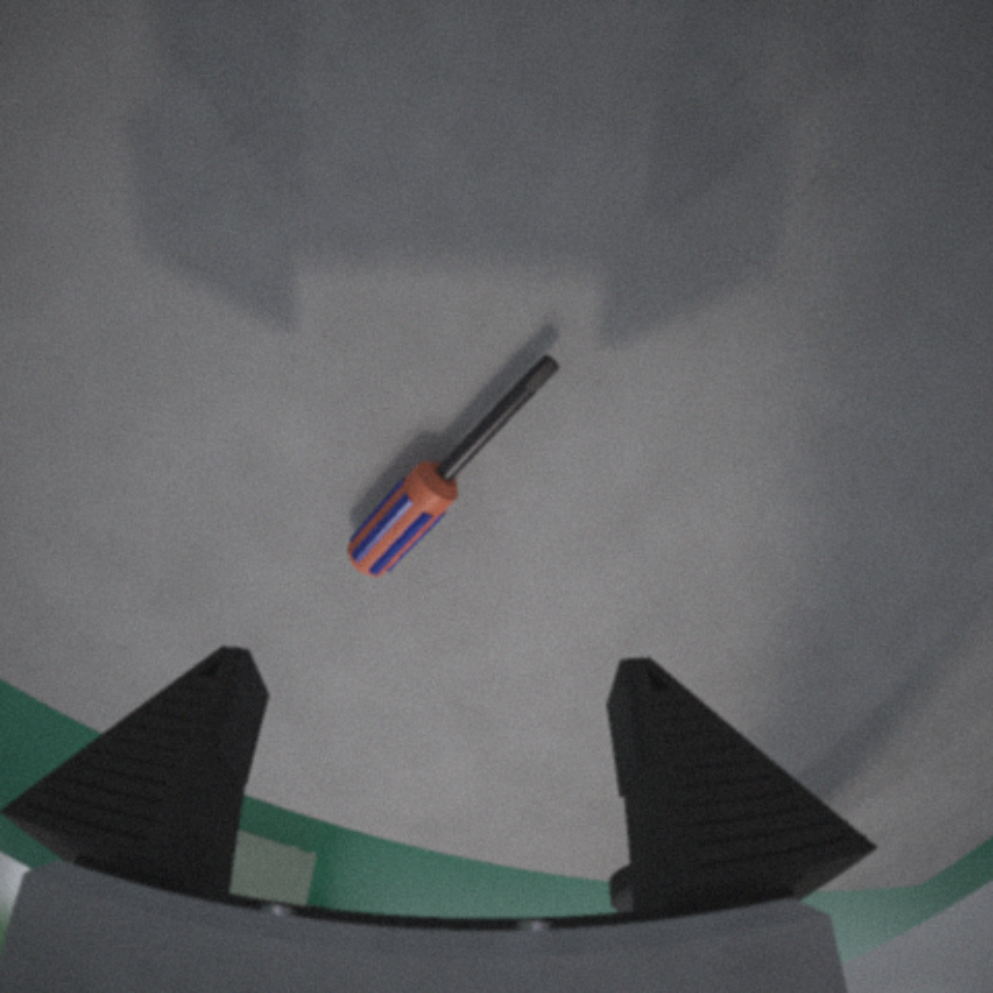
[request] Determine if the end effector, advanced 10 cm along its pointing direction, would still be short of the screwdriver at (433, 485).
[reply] no
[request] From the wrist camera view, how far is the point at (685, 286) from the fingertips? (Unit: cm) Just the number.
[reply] 12.1
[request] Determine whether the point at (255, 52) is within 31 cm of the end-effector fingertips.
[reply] yes
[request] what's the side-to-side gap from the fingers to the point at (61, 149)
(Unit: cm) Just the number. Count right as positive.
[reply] -12.1
